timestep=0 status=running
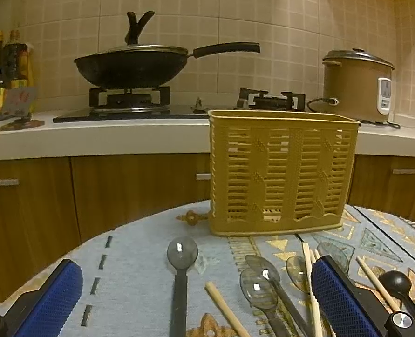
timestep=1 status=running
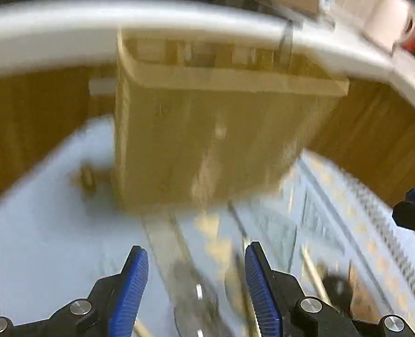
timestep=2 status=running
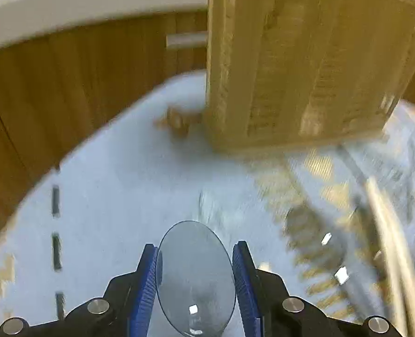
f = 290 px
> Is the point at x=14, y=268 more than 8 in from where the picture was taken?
nope
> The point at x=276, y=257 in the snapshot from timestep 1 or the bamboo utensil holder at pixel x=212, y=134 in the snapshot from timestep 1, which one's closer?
the bamboo utensil holder at pixel x=212, y=134 in the snapshot from timestep 1
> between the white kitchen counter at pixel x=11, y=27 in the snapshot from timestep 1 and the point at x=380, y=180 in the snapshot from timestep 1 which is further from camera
the point at x=380, y=180 in the snapshot from timestep 1
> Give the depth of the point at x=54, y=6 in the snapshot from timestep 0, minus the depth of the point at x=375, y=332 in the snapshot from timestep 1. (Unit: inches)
31 in
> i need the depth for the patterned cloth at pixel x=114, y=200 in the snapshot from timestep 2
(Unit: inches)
7 in
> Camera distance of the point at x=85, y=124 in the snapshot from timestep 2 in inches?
14 in
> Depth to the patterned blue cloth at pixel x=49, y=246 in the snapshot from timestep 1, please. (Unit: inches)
8 in
